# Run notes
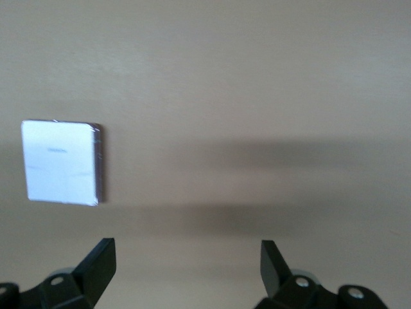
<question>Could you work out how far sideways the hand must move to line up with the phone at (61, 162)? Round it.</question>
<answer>14 cm left</answer>
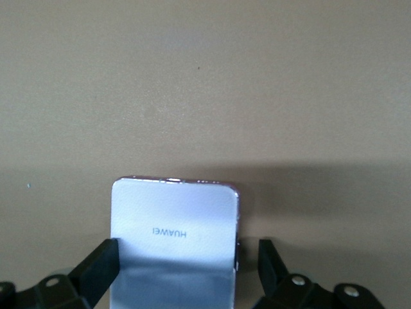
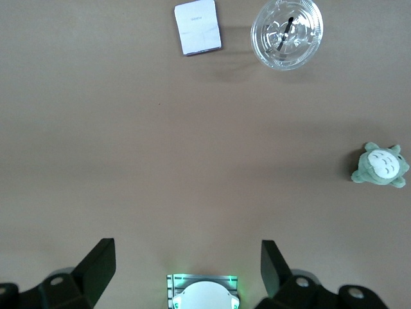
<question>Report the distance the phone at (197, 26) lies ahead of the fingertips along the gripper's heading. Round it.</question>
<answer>33 cm</answer>
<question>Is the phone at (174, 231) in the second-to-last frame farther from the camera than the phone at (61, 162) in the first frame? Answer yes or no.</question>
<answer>no</answer>
